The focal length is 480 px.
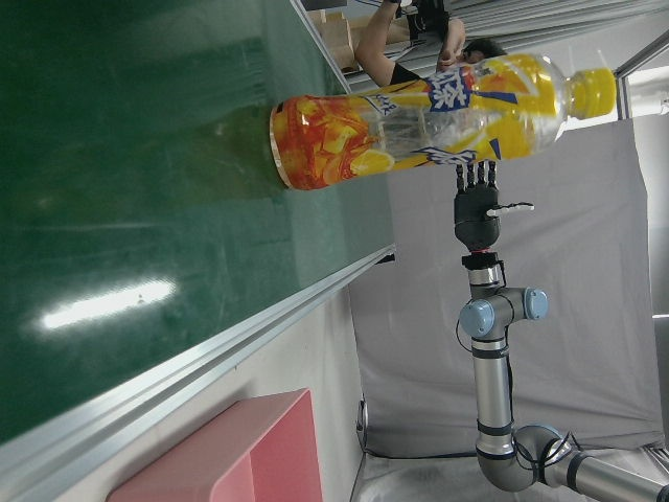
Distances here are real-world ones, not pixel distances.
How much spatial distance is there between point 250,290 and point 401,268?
4.453ft

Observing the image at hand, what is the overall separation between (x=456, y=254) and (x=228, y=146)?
1374 millimetres

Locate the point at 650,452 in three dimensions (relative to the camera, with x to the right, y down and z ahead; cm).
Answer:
(94.4, 60.5, 144.1)

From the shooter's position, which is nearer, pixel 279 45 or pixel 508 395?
pixel 279 45

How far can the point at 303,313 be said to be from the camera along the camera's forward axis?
1.173ft

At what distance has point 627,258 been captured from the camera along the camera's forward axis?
145.0 centimetres

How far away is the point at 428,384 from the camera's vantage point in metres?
1.596

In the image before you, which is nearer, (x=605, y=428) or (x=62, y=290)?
(x=62, y=290)

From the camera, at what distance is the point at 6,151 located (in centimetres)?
11.7

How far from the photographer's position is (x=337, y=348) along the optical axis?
53.07 inches

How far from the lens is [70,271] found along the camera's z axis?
5.24 inches

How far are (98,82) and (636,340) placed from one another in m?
1.669

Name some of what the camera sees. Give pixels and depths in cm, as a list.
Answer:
- bottle (450, 113): 30.9 cm

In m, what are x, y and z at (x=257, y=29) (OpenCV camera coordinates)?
(-0.053, -0.150, 0.327)

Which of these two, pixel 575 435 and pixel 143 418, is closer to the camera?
pixel 143 418

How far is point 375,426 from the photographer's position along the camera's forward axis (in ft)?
5.308

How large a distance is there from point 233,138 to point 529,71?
0.607 ft

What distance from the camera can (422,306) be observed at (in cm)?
158.3
